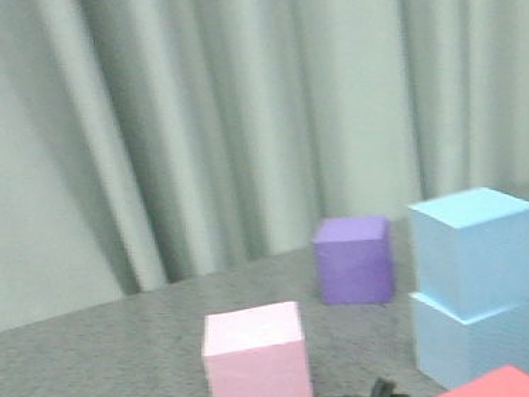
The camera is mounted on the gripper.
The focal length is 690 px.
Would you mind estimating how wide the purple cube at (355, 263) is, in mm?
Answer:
about 63 mm
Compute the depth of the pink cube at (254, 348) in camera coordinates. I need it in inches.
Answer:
about 16.8 in
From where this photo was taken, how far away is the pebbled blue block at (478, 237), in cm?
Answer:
about 41.1 cm
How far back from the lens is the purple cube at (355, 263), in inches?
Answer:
about 23.2 in
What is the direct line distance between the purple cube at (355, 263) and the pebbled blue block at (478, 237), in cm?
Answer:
about 19.5 cm
